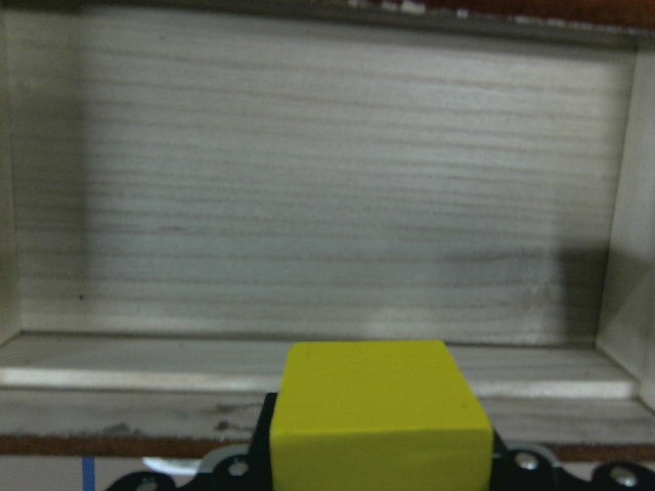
Question: Give the pixel coordinates of the block.
Answer: (379,414)

Question: I'd like to know the distance between the spot at pixel (342,136) and the spot at pixel (139,224). A rough figure will do.
Answer: As the crow flies, the spot at pixel (342,136) to the spot at pixel (139,224) is 106 millimeters.

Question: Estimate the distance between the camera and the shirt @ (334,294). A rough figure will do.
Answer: I can't see the shirt here.

Question: Is the spot at pixel (542,315) less than 200 millimeters out from the lens?
Answer: no

